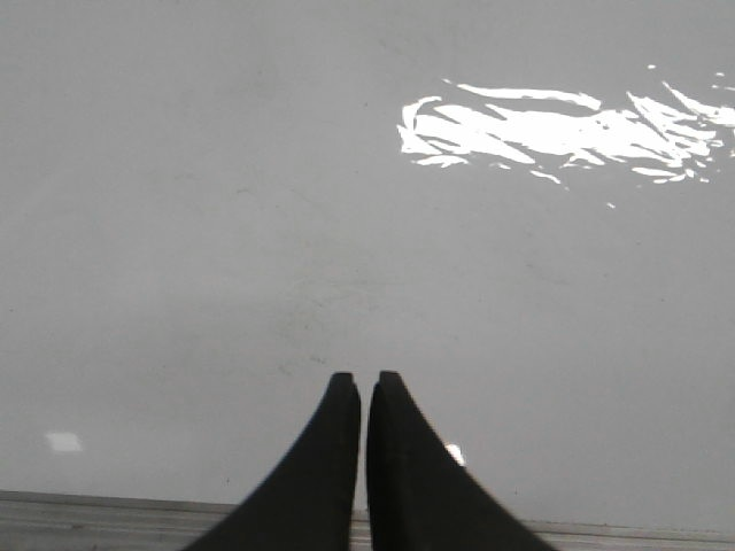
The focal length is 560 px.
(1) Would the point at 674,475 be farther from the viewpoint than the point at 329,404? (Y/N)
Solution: Y.
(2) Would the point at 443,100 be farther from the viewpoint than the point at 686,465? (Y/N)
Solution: Y.
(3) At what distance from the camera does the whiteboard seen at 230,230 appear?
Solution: 20.7 centimeters.
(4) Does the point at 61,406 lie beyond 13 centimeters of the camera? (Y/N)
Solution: Y.
